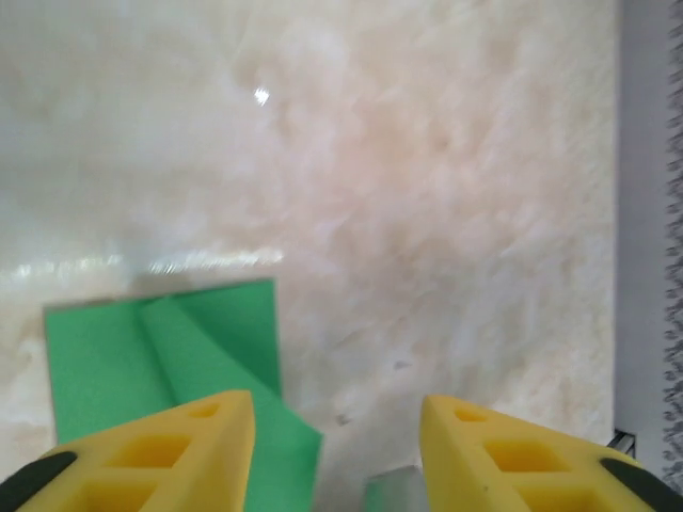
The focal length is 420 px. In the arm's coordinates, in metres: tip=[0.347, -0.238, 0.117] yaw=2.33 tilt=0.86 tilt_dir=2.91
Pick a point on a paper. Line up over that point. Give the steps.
Paper: pixel (161, 352)
Spot straight below the gripper: (159, 339)
Gap right in the picture ≈ 0.001 m
Gap up in the picture ≈ -0.006 m
Picture right, in the arm's axes = (cos(yaw), sin(yaw)) = (cos(2.33), sin(2.33)) = (-0.688, 0.725)
Picture up, in the arm's axes = (-sin(yaw), cos(yaw)) = (-0.725, -0.688)
Move = gap right · picture right + gap up · picture up = 0.001 · (-0.688, 0.725) + (-0.006) · (-0.725, -0.688) = (0.004, 0.005) m
Goal = tip + move = (0.347, -0.238) + (0.004, 0.005) = (0.351, -0.233) m
Length of the move = √(0.004² + 0.005²) = 0.006 m
Lined up to begin with (within 0.02 m)? 0.006 < 0.02, so yes
